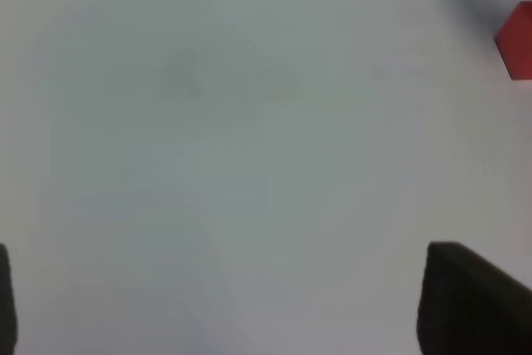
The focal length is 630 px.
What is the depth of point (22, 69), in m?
0.424
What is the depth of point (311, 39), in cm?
45.3
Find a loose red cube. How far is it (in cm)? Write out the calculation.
Pixel: (515, 42)
Endpoints: (513, 9), (513, 80)
Size in the image = 80 - 9 = 71 px
Real size: about 4.9 cm
Distance from the camera = focal length * real size / size in the image = 630 * 4.9 / 71 = 43.5 cm
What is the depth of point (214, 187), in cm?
38.3
